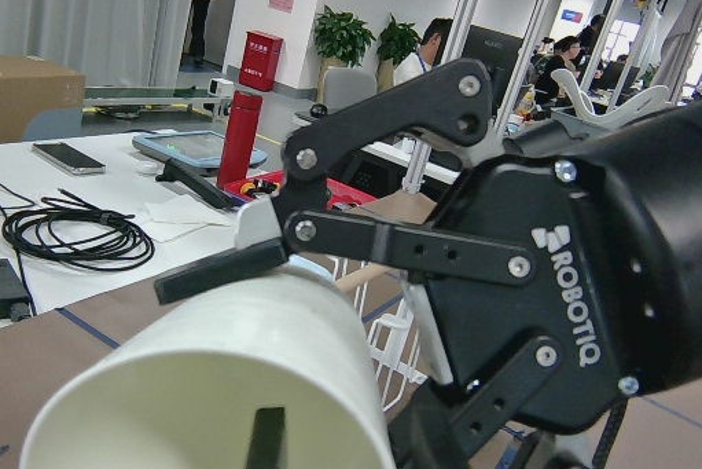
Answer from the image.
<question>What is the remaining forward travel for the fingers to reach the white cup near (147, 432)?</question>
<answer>about 0.7 in</answer>
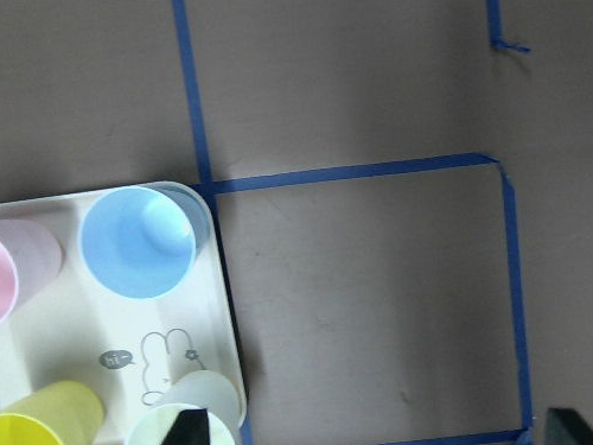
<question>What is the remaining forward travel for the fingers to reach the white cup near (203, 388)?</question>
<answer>about 9.6 in</answer>
